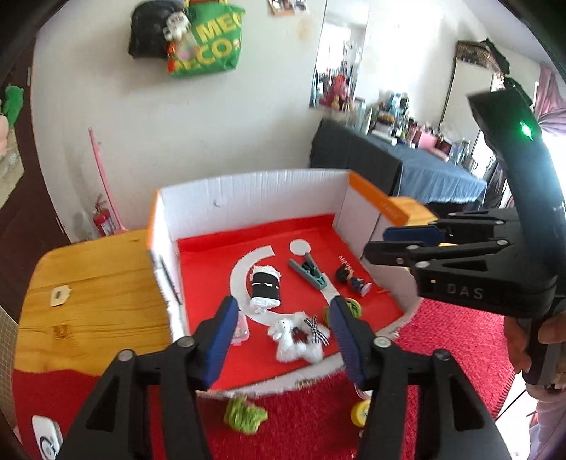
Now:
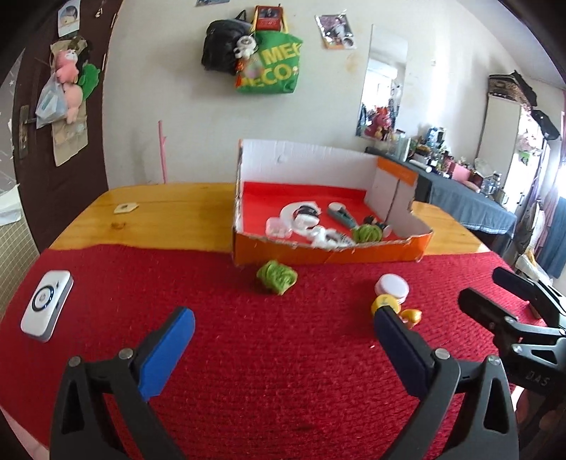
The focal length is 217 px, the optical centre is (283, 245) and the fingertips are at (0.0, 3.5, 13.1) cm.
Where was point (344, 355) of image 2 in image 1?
out of view
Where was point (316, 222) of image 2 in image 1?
[278, 302]
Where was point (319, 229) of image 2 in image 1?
[284, 326]
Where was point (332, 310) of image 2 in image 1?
[311, 431]
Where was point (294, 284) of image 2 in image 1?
[266, 417]
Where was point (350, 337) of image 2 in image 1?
[331, 454]
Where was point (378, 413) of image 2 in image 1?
out of view
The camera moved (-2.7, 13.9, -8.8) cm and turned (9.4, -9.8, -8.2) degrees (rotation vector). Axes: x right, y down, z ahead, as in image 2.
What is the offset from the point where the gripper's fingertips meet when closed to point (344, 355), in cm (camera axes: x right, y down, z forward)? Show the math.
Match in image 1: out of view, so can't triangulate
Depth by eye ≈ 16.1 cm
Right of the camera ≈ 5.1 cm
Down from the camera ≈ 9.3 cm
Offset = (right, down, depth) - fingertips = (5.1, 9.3, 16.1) - (0.0, 3.5, 13.1) = (5.1, 5.8, 3.0) cm
If I closed now, would that point be between the fingertips? no
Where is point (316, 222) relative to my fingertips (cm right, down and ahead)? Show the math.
Match in image 1: (278, 302)
Lens distortion: small
With the camera's turn undone = (278, 302) rotated by (-9.4, 9.8, 8.2) degrees = (305, 344)
Parallax in y = 344 - 222 = 122 px
Pixels from centre = 344 - 245 = 99 px
Depth = (focal length · move down - pixels from centre · move ahead) / parallax = (217 · 13.9 - 99 · (-8.8)) / 122 = (3016.3 - (-871.2)) / 122 = 3887.5 / 122 = 31.9 cm
Right of the camera = (x - centre x) · depth / focal length = (316 - 283) · 31.9 / 217 = 4.9 cm
Down from the camera = (y - centre y) · depth / focal length = (222 - 245) · 31.9 / 217 = -3.4 cm
Offset = (right, down, depth) - fingertips = (4.9, -3.4, 31.9) - (0.0, 3.5, 13.1) = (4.9, -6.9, 18.8) cm
If I closed now, would that point be between the fingertips? no
